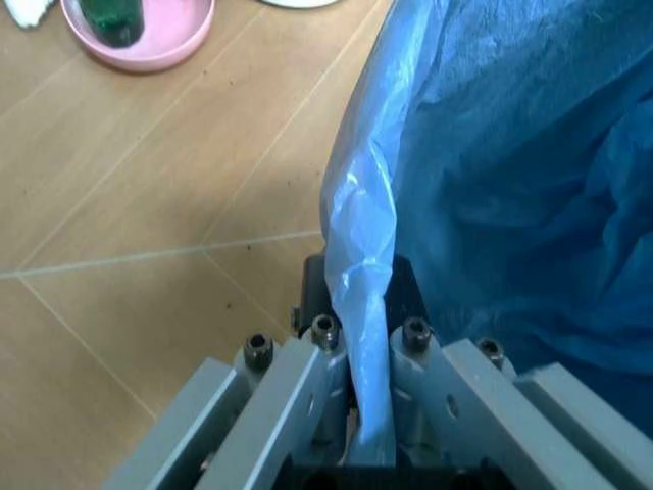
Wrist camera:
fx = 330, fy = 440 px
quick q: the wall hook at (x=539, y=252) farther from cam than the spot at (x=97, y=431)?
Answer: Wall hook not found
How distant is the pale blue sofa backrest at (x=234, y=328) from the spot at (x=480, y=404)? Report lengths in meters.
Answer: No pale blue sofa backrest in this image
